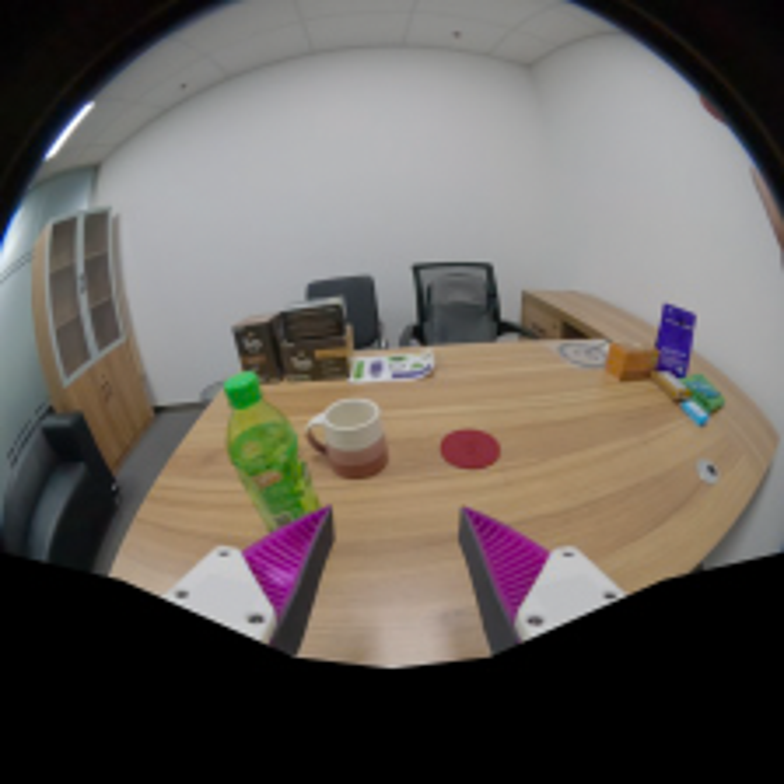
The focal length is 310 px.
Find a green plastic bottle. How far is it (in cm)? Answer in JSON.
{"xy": [260, 442], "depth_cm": 22.3}
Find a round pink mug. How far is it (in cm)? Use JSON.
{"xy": [355, 446], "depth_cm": 37.2}
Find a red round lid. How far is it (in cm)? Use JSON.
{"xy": [460, 446], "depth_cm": 43.4}
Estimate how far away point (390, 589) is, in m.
0.250
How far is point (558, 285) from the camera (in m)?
1.778
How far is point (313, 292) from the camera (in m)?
1.510
